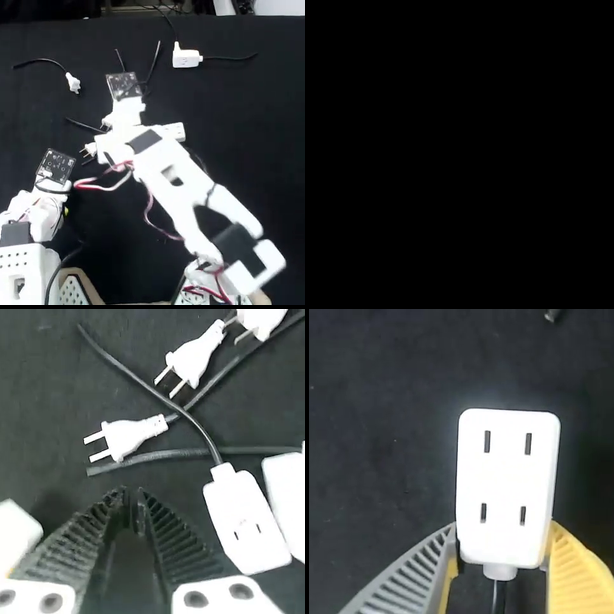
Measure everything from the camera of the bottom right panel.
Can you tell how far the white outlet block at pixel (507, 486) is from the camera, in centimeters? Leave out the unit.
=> 10.3
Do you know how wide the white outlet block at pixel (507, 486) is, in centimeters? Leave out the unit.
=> 3.0
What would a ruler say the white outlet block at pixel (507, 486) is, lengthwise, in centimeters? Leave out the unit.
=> 4.9
